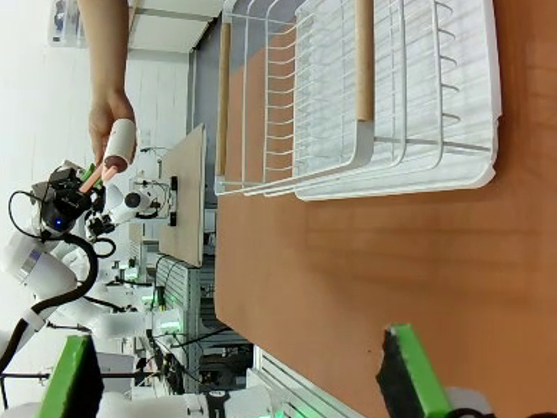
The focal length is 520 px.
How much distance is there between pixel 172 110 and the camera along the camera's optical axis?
4228 millimetres

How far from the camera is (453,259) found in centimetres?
49.6

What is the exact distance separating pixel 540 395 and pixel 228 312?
3.196 feet

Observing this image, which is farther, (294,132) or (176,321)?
(176,321)

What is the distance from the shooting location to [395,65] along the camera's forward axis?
586 mm

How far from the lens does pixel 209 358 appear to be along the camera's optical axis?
1.991 metres

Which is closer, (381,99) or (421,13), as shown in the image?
(421,13)

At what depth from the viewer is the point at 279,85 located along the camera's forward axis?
970mm

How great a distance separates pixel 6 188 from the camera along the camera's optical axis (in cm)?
335.8

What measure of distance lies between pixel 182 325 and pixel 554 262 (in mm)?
1855

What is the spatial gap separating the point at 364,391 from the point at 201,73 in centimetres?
385.0

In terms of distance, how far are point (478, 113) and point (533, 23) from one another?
0.100 m

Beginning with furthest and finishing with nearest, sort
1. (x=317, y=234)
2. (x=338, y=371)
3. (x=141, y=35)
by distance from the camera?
(x=141, y=35) → (x=317, y=234) → (x=338, y=371)

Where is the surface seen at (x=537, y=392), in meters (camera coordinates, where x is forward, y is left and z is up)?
(0.372, -0.215, -0.150)

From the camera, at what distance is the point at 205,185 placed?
6.468ft

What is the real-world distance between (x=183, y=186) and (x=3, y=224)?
76.60 inches

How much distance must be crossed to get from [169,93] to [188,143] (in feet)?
7.297

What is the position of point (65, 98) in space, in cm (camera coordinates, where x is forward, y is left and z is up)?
(356.3, 157.4, 83.0)

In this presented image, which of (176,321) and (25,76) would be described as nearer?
(176,321)

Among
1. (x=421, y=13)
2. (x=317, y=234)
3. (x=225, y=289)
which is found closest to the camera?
(x=421, y=13)

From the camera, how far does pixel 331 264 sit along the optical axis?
76.5 centimetres

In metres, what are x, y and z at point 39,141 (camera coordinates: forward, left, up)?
(3.477, 1.734, 0.501)

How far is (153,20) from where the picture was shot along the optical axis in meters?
3.760
